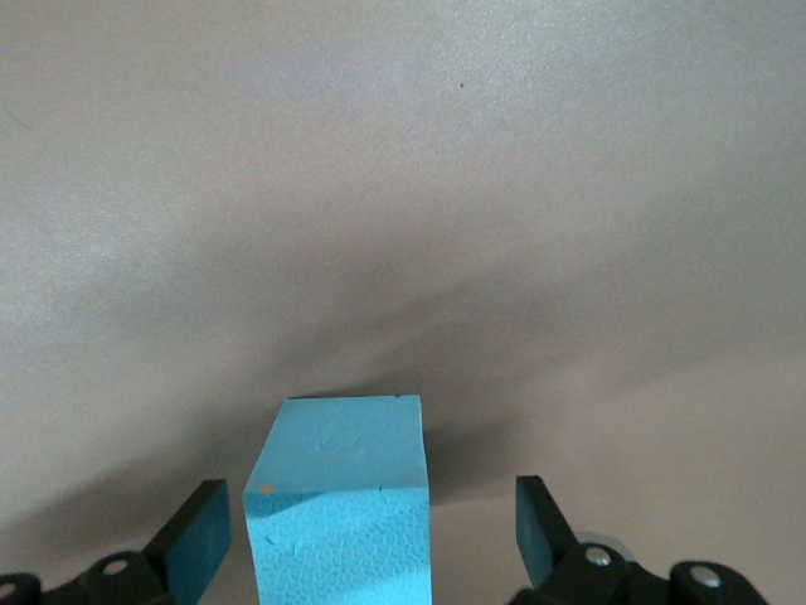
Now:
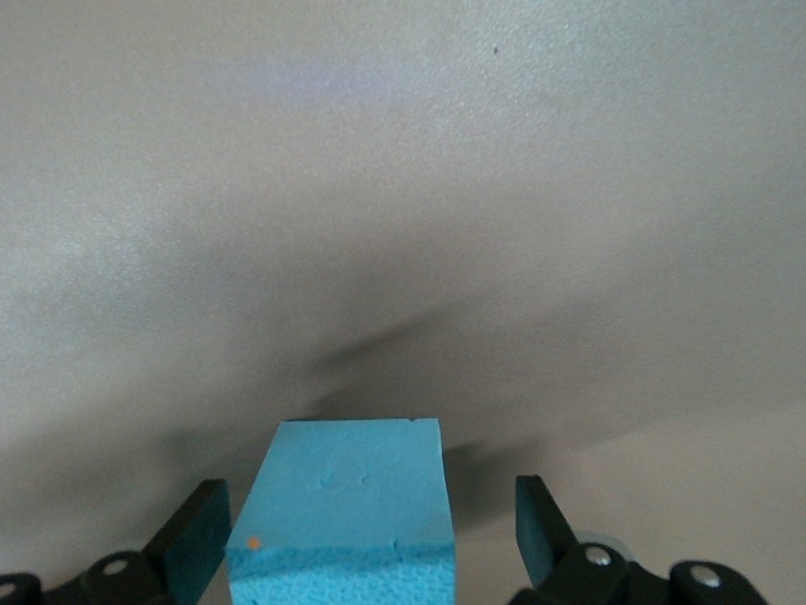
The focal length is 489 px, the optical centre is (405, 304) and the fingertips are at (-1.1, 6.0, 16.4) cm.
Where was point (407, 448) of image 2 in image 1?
[392, 418]
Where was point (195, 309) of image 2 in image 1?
[211, 303]
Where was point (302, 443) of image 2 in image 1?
[304, 415]
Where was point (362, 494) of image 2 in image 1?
[354, 453]
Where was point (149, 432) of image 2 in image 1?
[172, 409]
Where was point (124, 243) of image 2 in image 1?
[150, 247]
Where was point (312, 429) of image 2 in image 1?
[312, 404]
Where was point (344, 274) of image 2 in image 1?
[338, 272]
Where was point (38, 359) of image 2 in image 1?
[76, 347]
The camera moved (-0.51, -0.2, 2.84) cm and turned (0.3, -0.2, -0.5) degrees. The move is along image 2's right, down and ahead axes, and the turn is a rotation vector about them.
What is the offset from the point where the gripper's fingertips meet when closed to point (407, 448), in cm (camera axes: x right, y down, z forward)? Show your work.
Same point in image 1: (392, 418)
Lens distortion: small
Corrected for the turn = (392, 418) rotated by (-0.3, 0.2, 0.5) degrees = (393, 421)
Shift in y = 421 - 448 = -27 px
Pixels from centre = 421 - 304 = 117 px
Depth = (focal length × move down - pixels from centre × move ahead) / shift = (489 × (-0.2) - 117 × 2.84) / (-27) = (-97.8 - 332.28) / (-27) = -430.08 / (-27) = 15.9 cm
Right of the camera = (x - centre x) × depth / focal length = (407 - 405) × 15.9 / 489 = 0.1 cm
Down from the camera = (y - centre y) × depth / focal length = (448 - 304) × 15.9 / 489 = 4.7 cm
Offset = (right, down, depth) - fingertips = (0.1, 4.7, 15.9) - (-1.1, 6.0, 16.4) = (1.2, -1.3, -0.5) cm
Between the fingers? maybe
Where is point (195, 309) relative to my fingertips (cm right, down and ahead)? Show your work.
Same point in image 1: (211, 303)
Lens distortion: small
Corrected for the turn = (211, 303) rotated by (-0.3, 0.2, 0.5) degrees = (213, 304)
Shift in x = 213 - 195 = 18 px
Pixels from centre = 213 - 405 = -192 px
Depth = (focal length × move right - pixels from centre × move ahead) / shift = (489 × (-0.51) - (-192) × 2.84) / 18 = (-249.39 - (-545.28)) / 18 = 295.89 / 18 = 16.4 cm
Right of the camera = (x - centre x) × depth / focal length = (195 - 405) × 16.4 / 489 = -7.0 cm
Down from the camera = (y - centre y) × depth / focal length = (309 - 304) × 16.4 / 489 = 0.2 cm
Offset = (right, down, depth) - fingertips = (-7.0, 0.2, 16.4) - (-1.1, 6.0, 16.4) = (-5.9, -5.8, 0.0) cm
Between the fingers? no
